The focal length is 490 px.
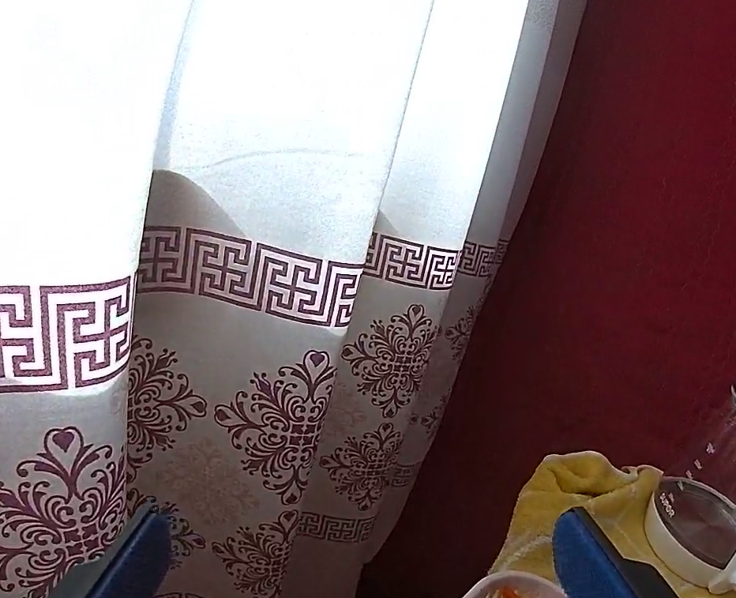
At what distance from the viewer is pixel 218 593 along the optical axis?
1.432 ft

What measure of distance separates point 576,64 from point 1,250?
1087 millimetres

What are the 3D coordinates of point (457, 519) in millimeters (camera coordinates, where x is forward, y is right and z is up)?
(981, 202, -480)

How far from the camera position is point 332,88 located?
31.7cm

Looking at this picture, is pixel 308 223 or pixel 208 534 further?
pixel 208 534

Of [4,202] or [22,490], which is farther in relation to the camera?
[22,490]

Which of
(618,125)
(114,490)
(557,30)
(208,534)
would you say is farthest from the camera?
(618,125)

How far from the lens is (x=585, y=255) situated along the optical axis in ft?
2.877

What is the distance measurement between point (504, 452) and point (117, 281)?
0.890 meters

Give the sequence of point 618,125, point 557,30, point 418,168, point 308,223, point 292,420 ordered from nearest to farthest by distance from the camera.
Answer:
point 308,223 < point 292,420 < point 418,168 < point 557,30 < point 618,125

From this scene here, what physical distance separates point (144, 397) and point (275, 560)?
0.209 meters

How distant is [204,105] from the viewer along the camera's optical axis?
11.90 inches

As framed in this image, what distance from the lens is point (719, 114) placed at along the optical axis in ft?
2.451

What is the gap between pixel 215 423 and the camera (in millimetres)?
380

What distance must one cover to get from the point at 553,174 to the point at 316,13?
74.9cm

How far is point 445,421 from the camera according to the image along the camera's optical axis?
100.6 centimetres

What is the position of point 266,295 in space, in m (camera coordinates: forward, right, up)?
(0.350, -0.074, 0.004)

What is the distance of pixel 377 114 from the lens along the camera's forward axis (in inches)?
13.01

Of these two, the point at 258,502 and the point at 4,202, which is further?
the point at 258,502

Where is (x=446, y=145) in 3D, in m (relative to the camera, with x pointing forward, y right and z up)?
(0.523, 0.087, 0.173)

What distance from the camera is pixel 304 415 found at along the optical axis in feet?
1.240

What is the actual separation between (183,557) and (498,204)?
63.1 centimetres

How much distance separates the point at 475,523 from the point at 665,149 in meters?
0.884
